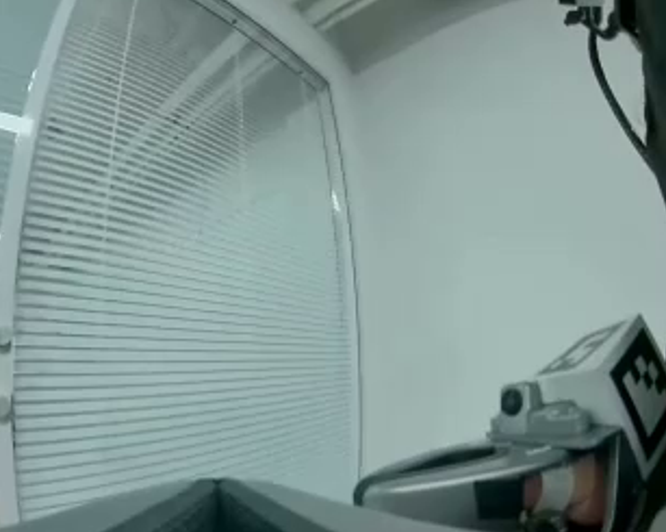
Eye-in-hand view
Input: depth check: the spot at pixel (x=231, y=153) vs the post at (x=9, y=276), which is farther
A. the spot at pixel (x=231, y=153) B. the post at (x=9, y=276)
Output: A.
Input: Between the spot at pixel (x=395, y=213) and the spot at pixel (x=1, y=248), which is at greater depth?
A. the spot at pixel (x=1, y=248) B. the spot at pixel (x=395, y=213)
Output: B.
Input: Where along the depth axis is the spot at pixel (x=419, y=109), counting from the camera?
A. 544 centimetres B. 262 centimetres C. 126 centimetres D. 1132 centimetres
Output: C.
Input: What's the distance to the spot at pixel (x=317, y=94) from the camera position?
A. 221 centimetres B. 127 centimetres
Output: B.
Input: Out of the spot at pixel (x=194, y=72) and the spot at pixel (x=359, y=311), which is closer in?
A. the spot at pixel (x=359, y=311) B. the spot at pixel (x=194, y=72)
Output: B.
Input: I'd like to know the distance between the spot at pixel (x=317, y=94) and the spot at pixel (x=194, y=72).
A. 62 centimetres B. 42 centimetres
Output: A.
